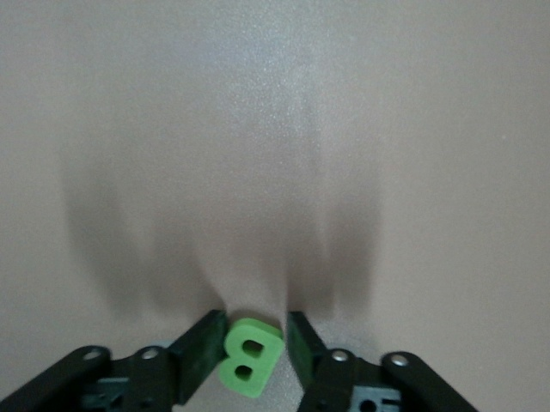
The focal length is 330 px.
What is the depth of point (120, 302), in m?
0.15
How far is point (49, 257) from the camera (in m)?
0.15
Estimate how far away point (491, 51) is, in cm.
14.0
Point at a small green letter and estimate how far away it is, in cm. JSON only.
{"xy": [254, 343], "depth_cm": 14.7}
